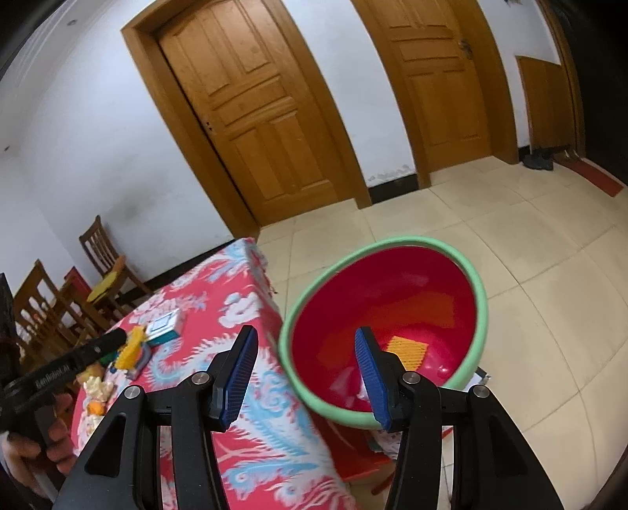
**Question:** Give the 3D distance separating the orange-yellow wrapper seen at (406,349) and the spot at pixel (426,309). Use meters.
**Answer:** approx 0.105 m

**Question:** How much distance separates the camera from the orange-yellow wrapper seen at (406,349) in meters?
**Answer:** Around 0.431 m.

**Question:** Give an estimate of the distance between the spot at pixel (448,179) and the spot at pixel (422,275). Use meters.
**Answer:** I get 1.492 m.

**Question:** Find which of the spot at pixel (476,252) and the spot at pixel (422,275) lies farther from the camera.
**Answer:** I think the spot at pixel (476,252).

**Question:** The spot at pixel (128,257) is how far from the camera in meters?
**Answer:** Maybe 1.761 m.

